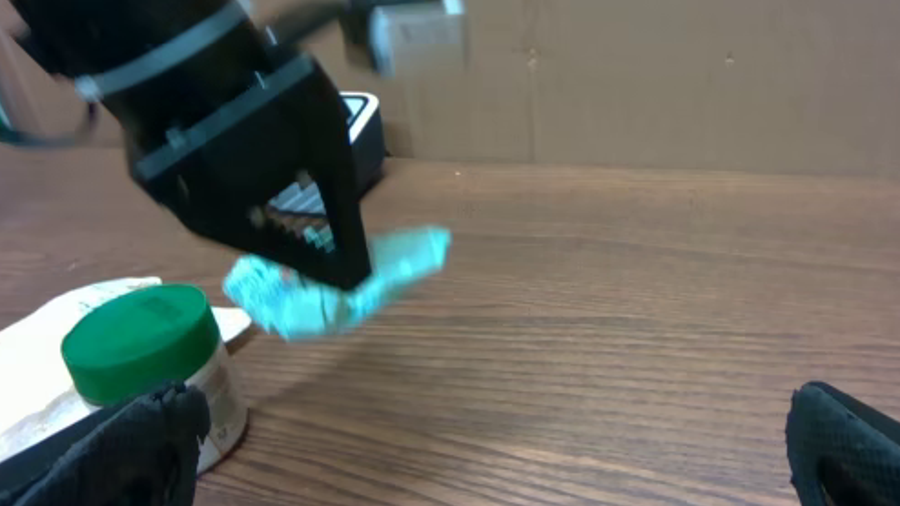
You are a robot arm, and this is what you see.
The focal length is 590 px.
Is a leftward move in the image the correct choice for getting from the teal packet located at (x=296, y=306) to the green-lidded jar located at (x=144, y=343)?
yes
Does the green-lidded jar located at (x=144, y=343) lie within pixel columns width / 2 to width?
no
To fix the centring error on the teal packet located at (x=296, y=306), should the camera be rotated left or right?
left
